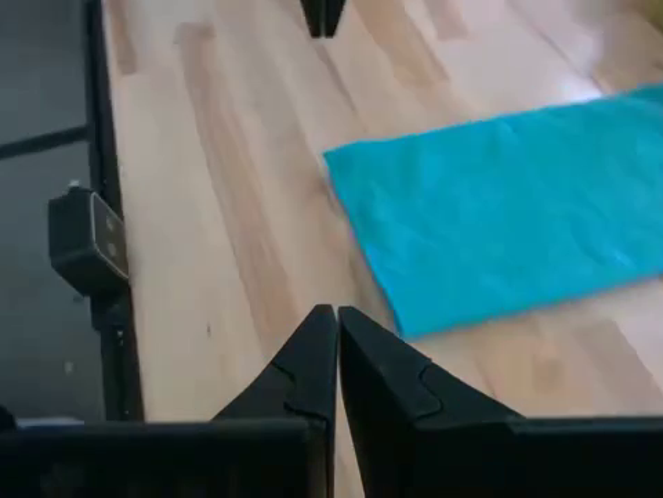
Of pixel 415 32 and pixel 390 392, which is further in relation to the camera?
pixel 415 32

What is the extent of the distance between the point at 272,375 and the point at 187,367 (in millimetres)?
205

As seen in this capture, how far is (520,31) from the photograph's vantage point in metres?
0.413

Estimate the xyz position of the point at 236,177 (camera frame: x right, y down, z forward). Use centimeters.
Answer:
(-6.9, -5.2, 32.3)

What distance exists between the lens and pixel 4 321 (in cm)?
105.2

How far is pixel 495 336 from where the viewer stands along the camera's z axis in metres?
0.269

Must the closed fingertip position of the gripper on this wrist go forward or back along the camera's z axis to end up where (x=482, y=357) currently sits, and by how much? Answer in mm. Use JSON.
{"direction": "forward", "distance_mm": 153}

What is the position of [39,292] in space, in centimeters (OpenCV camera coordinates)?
(-74.5, 11.1, 109.3)

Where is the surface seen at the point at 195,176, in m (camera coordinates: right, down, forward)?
(-0.100, -0.053, 0.323)

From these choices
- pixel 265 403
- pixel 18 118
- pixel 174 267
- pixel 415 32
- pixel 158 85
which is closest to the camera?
pixel 265 403

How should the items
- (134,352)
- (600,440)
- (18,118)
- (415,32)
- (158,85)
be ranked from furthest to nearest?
(18,118)
(415,32)
(158,85)
(134,352)
(600,440)

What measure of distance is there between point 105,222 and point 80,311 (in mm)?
970

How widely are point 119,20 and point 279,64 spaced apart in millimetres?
171

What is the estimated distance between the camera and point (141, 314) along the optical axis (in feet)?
0.883

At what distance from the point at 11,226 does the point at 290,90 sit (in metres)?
1.186

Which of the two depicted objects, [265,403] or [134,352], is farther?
[134,352]

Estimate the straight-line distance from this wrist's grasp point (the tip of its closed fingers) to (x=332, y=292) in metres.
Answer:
0.171

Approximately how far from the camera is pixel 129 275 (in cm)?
27.9

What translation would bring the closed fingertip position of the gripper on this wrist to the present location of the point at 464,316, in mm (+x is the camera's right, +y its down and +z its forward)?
(76, 22, 165)

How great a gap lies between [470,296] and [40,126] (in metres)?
1.522

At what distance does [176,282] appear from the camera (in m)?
0.280

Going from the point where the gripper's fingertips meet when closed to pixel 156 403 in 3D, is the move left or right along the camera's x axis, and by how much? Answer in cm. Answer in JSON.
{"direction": "left", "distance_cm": 10.1}

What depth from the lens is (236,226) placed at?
0.992 feet

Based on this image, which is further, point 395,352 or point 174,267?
point 174,267

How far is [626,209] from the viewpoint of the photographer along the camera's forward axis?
0.316 meters

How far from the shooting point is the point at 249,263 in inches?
11.36

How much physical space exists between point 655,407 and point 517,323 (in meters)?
0.080
